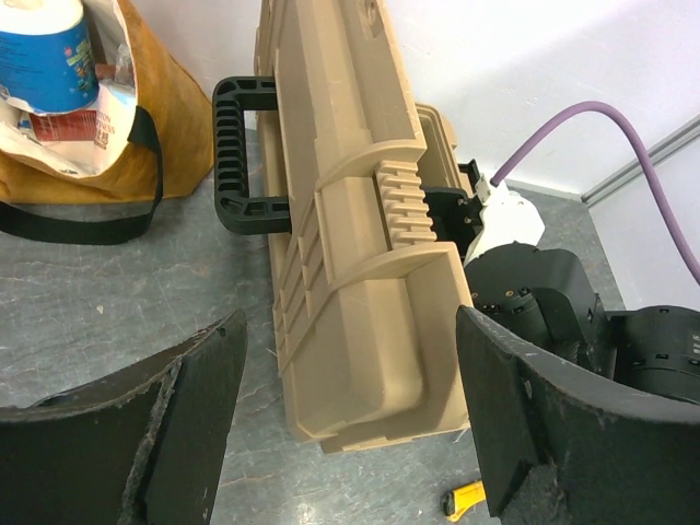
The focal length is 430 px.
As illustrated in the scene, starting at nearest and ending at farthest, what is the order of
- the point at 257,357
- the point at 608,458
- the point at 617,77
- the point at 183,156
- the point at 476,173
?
the point at 608,458, the point at 183,156, the point at 257,357, the point at 476,173, the point at 617,77

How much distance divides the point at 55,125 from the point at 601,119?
898 millimetres

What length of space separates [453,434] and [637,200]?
0.700 m

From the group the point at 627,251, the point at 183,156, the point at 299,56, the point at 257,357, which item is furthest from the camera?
the point at 627,251

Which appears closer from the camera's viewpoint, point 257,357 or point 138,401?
point 138,401

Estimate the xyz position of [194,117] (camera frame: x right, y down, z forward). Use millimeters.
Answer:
(-195, -175, 510)

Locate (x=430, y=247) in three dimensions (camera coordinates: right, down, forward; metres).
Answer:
(0.030, -0.007, 0.176)

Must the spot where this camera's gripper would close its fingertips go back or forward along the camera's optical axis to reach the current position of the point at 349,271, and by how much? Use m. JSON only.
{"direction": "forward", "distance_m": 0.039}

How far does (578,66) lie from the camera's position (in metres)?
0.693

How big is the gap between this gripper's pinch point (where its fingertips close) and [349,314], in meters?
0.039

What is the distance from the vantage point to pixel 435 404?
171 millimetres

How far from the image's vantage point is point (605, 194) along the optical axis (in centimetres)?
100.1

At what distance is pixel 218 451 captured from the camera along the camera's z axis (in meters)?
0.119

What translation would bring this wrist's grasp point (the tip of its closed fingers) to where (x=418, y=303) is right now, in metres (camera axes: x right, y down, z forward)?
(0.029, -0.002, 0.036)

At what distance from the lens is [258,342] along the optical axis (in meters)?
0.559

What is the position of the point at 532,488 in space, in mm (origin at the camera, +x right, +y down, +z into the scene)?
(36, 46, 86)

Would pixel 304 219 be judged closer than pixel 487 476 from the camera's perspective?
No

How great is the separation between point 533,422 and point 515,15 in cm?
67.4

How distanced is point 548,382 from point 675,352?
0.702 ft

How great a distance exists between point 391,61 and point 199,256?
1.429 feet

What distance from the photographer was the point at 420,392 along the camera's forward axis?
174 millimetres

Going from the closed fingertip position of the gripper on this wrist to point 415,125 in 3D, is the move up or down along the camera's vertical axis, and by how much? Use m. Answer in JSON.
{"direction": "up", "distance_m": 0.086}

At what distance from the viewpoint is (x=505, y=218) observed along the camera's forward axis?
0.333 meters

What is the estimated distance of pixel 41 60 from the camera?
0.464 m

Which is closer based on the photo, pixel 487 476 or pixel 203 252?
pixel 487 476

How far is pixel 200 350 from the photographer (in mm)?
107

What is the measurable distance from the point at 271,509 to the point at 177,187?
41.1 centimetres
